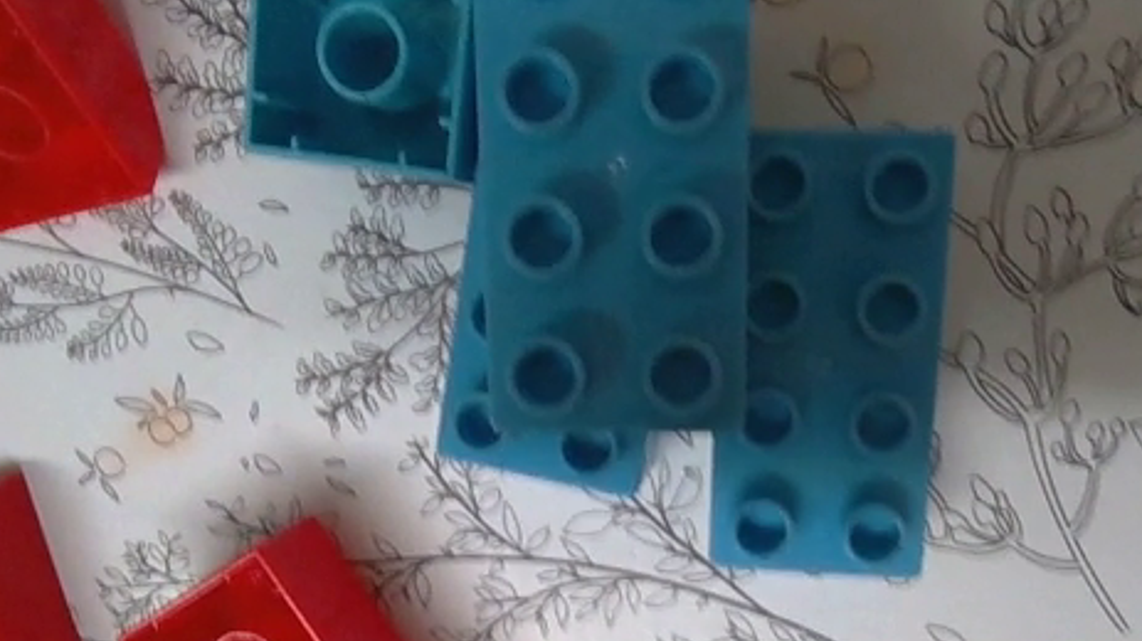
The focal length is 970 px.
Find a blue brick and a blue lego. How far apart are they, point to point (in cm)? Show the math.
Blue brick: pixel (363, 72), depth ≈ 13.6 cm
Blue lego: pixel (817, 484), depth ≈ 13.8 cm
Gap in the image plane ≈ 8.7 cm
Depth gap = 13.8 - 13.6 = 0.2 cm
Straight-line distance = √(gap in the image plane² + depth gap²) = √(8.7² + 0.2²) = 8.7 cm
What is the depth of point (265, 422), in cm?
16.9
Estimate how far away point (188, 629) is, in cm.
15.5
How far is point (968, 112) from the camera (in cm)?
14.5
